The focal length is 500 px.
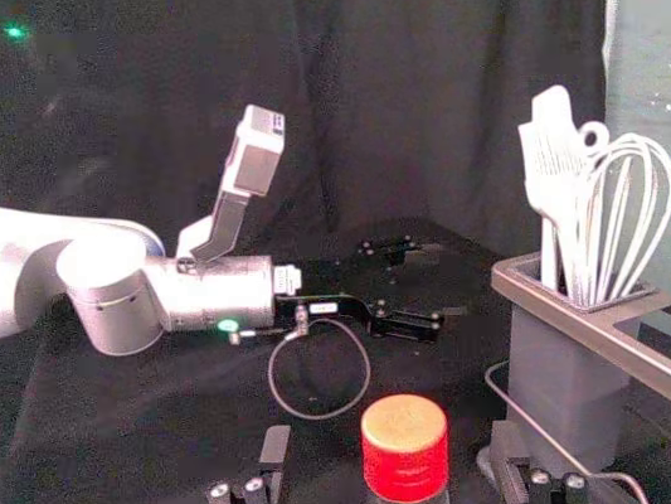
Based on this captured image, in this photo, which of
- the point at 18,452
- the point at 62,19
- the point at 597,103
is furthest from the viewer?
the point at 597,103

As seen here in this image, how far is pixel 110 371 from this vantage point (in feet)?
1.72

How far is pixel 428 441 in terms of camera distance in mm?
139

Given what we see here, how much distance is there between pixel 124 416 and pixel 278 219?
1.413 ft

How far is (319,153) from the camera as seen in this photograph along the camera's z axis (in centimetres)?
80.3

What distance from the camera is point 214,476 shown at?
38.0 centimetres

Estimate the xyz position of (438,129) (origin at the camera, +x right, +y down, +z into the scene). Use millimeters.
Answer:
(175, -208, 834)

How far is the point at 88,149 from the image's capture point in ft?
2.37

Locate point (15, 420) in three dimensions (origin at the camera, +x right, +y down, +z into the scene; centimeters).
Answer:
(-30.8, 16.2, 48.6)

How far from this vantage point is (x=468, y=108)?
82.5 centimetres

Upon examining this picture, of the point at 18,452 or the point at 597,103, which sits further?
the point at 597,103

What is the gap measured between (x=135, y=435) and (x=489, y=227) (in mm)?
696

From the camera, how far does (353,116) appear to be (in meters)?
0.80

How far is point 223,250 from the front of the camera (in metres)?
0.35

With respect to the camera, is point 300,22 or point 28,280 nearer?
point 28,280

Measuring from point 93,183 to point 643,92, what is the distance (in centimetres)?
85.0

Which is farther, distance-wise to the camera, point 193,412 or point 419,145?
point 419,145

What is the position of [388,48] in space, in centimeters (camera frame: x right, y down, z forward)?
(8.2, -31.5, 76.6)

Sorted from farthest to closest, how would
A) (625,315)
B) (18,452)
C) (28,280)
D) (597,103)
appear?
1. (597,103)
2. (18,452)
3. (28,280)
4. (625,315)

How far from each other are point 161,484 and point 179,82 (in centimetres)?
54.2

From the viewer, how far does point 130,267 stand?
35.7 cm

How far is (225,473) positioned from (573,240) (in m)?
0.30

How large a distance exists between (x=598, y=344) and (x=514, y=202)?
2.315 ft
